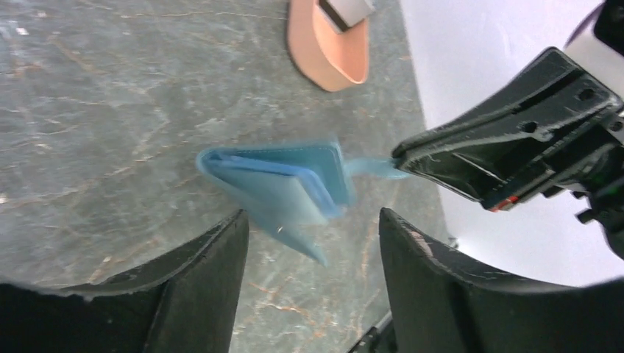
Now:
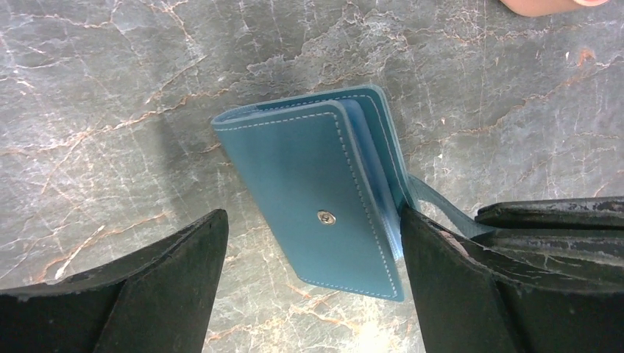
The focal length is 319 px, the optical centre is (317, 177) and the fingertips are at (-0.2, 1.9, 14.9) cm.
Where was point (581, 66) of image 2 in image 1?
[362, 117]
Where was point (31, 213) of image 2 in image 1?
[47, 255]
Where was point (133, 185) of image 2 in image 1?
[130, 218]
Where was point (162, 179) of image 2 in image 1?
[151, 210]
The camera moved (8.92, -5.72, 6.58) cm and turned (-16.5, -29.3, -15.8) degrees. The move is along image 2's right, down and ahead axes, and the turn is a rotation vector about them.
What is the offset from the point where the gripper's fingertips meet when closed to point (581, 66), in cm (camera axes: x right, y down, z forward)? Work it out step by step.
Same point in image 1: (362, 117)
Lens distortion: small, but there's too little parallax to triangulate reliably
Depth by eye ≈ 25.0 cm
Right of the camera ≈ 21.0 cm
Down from the camera ≈ -8.8 cm
Offset = (right, down, depth) − fingertips = (21.0, -8.8, 25.0) − (-0.2, 1.9, 14.9) = (21.2, -10.7, 10.1) cm
If I closed now, would that point be between the fingertips? no
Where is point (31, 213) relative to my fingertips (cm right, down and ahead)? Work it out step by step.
Same point in image 1: (47, 255)
Lens distortion: small
Without the rotation = (47, 255) rotated by (16.5, 29.3, 15.8) degrees = (258, 115)
Parallax in x = 258 − 31 = 227 px
Pixels from centre = 258 − 317 = -59 px
Depth = (focal length × move right − pixels from centre × move ahead) / parallax = (319 × 8.92 − (-59) × 6.58) / 227 = (2845.48 − (-388.22)) / 227 = 3233.7 / 227 = 14.2 cm
Right of the camera ≈ -12.9 cm
Down from the camera ≈ 1.6 cm
Offset = (right, down, depth) − fingertips = (-12.9, 1.6, 14.2) − (-0.2, 1.9, 14.9) = (-12.7, -0.3, -0.7) cm
If I closed now, would that point be between the fingertips? no
